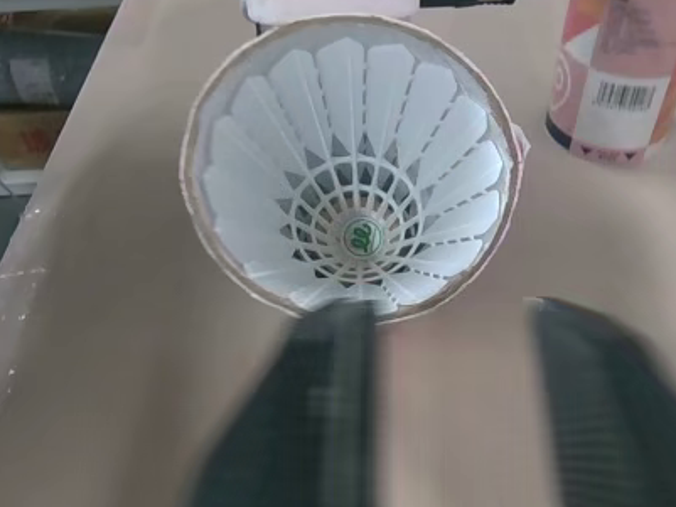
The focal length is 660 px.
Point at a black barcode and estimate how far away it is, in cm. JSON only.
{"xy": [614, 96], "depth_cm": 31.6}
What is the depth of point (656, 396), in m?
0.072
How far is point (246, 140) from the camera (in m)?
0.169
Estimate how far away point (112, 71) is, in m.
0.414
